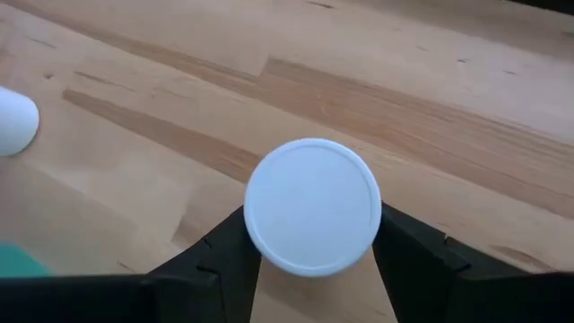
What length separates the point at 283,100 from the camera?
140mm

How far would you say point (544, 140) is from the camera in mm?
120

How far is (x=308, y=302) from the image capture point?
123 mm

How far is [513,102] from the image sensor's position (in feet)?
0.41

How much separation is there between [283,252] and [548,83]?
13.5cm

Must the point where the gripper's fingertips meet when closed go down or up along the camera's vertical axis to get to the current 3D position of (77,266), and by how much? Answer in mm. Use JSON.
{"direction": "down", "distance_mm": 33}

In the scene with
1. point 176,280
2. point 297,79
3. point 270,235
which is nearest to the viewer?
point 176,280

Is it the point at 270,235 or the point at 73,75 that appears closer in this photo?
the point at 270,235

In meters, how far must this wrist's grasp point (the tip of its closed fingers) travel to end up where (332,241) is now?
0.03

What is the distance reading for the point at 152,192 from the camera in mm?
142

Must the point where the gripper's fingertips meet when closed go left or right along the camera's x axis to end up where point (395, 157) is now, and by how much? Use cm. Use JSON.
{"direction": "right", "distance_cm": 3.5}

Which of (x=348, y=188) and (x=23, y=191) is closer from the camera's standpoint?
(x=348, y=188)

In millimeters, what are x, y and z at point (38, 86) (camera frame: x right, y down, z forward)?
(-144, -43, 162)

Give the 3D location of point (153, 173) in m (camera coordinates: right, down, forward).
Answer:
(-0.069, 0.006, 0.143)

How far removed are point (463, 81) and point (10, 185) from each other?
23.5 centimetres

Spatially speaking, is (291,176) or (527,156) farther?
(527,156)

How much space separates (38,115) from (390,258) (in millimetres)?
193

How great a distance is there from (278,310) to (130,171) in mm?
98

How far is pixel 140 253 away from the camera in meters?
0.14

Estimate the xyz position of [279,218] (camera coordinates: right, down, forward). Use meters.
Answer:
(-0.003, 0.015, 0.077)

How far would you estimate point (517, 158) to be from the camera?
4.75 inches

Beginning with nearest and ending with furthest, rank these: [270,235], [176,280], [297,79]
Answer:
[176,280], [270,235], [297,79]

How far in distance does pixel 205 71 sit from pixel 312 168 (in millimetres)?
98

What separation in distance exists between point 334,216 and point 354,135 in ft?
0.21

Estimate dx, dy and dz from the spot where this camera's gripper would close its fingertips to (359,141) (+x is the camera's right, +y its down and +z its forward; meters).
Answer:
(0.020, -0.028, 0.022)

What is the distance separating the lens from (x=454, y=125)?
0.415 ft

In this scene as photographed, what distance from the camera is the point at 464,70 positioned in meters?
0.13
